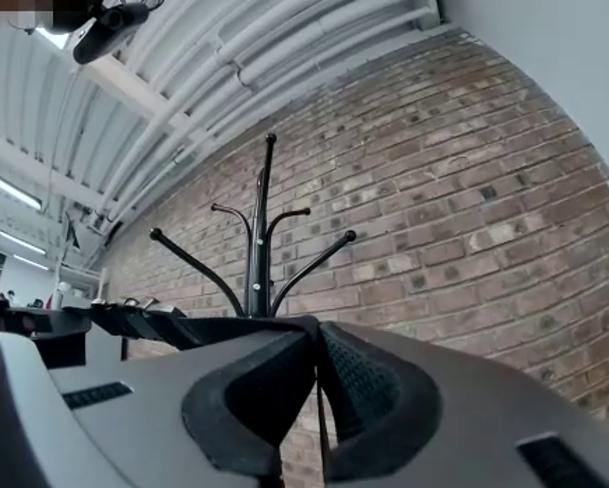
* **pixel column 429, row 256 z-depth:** 49 centimeters.
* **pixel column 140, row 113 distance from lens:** 115 centimeters.
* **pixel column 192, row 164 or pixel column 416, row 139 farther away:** Pixel column 192, row 164.
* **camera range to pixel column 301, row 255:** 70 centimeters.
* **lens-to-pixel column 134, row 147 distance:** 119 centimeters.
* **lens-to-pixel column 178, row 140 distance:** 119 centimeters.
